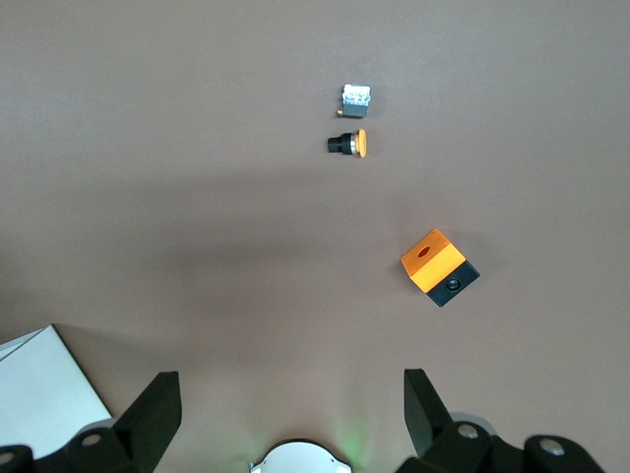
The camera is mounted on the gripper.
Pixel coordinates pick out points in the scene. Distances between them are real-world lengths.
Query: Measure the spot at pixel column 582, row 101 to the spot at pixel column 322, row 356, straight line. Write numbers in words.
Result: twenty-one inches
Query: Who's farther from the camera here, the spot at pixel column 582, row 101 or the spot at pixel column 322, row 356?
Result: the spot at pixel column 322, row 356
Query: How far are the spot at pixel column 252, row 266 and the spot at pixel column 258, row 191 from each other? Write numbers in words.
Result: five inches
Query: Estimate the camera's range to the spot at pixel column 258, row 191. Write numbers in words.
Result: twenty-two inches
Query: From where this photo was taken, how far away is the spot at pixel column 603, row 61? Write numbers in words.
Result: twenty inches
Query: Guess how far the spot at pixel column 389, row 48 is from the lens. Write numbers in words.
Result: twenty inches
